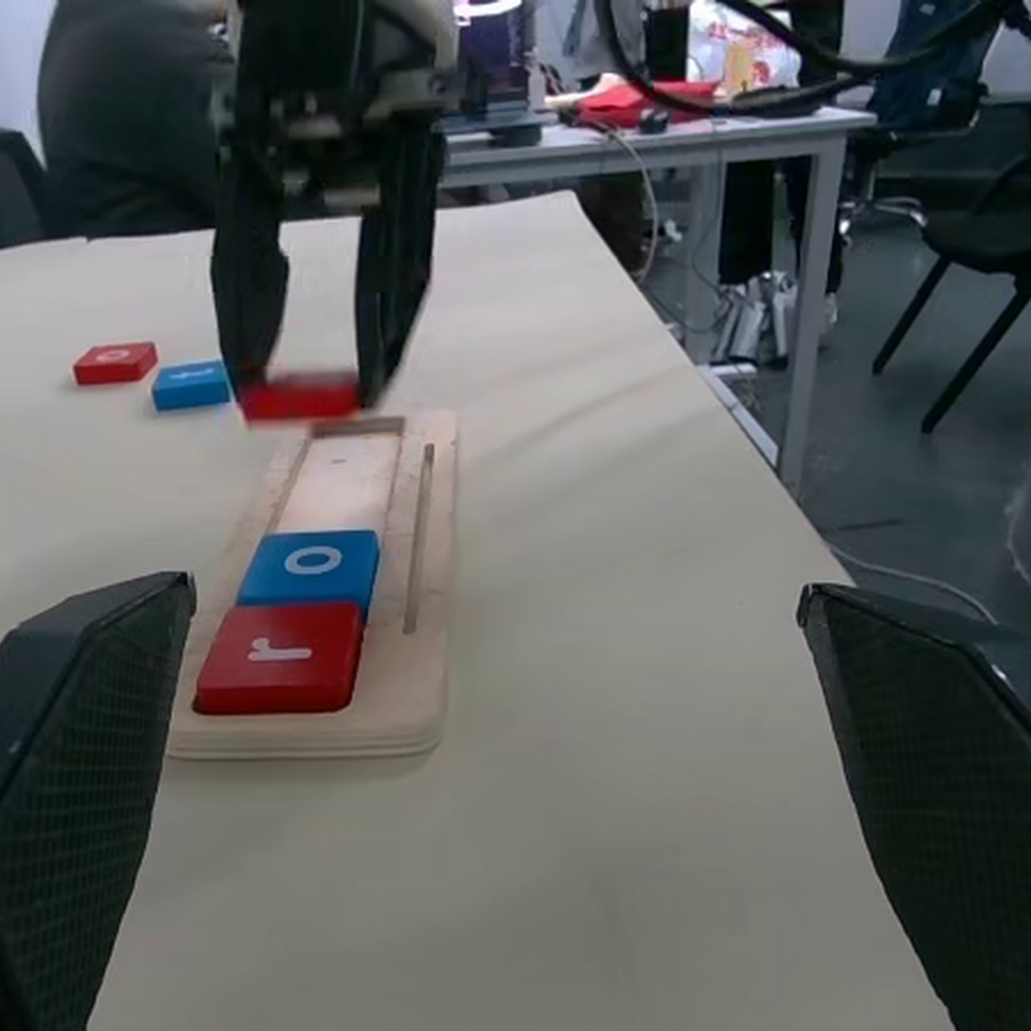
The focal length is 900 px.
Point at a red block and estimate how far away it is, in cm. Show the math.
Position in the image: (117, 364)
Opposite edges: (75, 368), (157, 360)
Apparent size = sqrt((157 - 75)^2 + (368 - 360)^2) = 82 px
Real size: about 3.6 cm
Distance = focal length * real size / apparent size = 900 * 3.6 / 82 = 39.5 cm
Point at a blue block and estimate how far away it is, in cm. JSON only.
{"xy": [188, 385], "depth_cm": 35.9}
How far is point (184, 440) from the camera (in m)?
0.326
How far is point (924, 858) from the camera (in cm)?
7.6
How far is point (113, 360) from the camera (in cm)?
40.8
